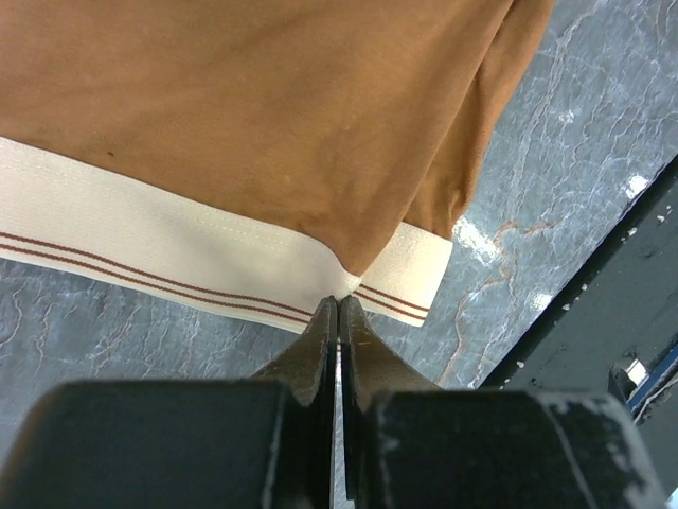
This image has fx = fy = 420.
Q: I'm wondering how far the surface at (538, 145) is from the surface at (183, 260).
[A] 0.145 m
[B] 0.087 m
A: A
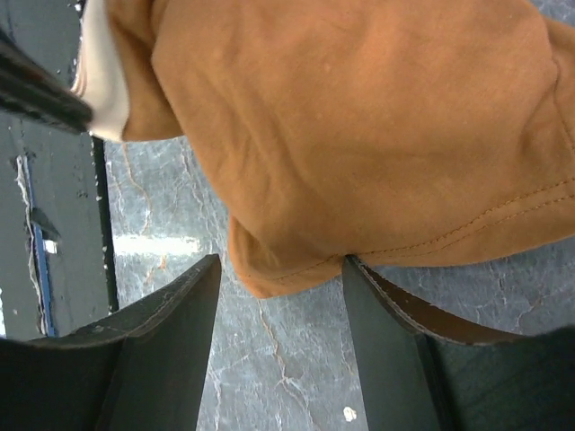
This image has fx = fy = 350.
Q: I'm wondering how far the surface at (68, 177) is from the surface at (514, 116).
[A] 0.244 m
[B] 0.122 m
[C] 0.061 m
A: A
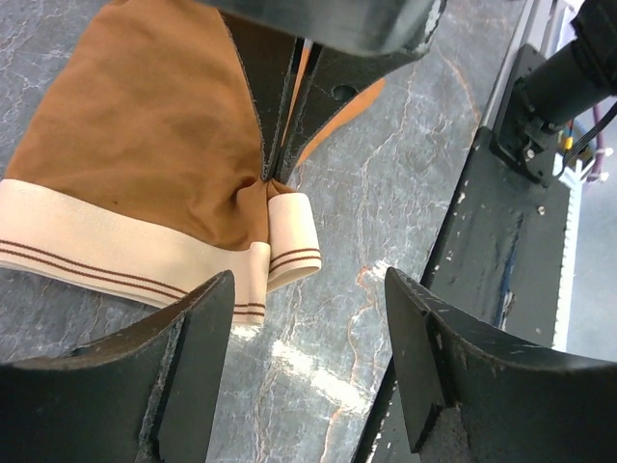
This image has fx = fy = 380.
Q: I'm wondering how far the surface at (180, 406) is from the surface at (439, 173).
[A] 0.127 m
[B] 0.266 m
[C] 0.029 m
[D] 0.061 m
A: B
